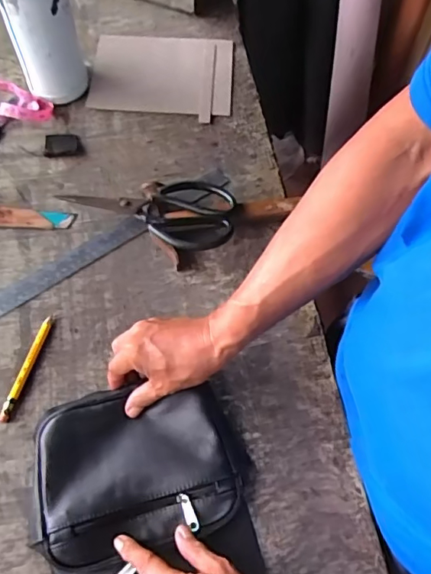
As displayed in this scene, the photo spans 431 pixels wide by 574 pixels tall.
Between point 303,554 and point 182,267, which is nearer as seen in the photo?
point 303,554

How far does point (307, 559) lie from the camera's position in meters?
0.470

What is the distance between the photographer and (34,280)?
1.951 ft

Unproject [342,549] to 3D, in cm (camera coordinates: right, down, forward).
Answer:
(11.9, 24.8, 47.5)

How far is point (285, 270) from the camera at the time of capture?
0.417 metres

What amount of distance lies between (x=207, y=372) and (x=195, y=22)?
2.010ft

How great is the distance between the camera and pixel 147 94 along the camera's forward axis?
746 mm

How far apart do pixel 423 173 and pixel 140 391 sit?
31.8cm

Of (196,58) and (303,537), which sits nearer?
(303,537)

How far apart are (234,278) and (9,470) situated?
319 mm

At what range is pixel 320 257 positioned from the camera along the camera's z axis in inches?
15.86

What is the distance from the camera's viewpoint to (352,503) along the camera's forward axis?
0.496 meters

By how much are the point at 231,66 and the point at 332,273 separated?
478 mm

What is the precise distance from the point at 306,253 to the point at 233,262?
21.7cm

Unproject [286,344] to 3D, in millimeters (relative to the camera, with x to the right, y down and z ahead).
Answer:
(79, 65, 565)

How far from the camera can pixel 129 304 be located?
0.585 meters

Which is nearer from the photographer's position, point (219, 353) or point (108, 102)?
point (219, 353)

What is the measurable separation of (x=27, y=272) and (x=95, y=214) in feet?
0.364

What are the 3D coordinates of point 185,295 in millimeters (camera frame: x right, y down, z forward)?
(-36, 10, 594)

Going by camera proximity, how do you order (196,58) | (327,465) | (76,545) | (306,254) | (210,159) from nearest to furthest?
(306,254)
(76,545)
(327,465)
(210,159)
(196,58)

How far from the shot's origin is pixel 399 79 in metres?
1.752

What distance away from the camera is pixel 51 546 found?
0.450 m

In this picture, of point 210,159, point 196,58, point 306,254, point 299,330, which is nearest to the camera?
point 306,254
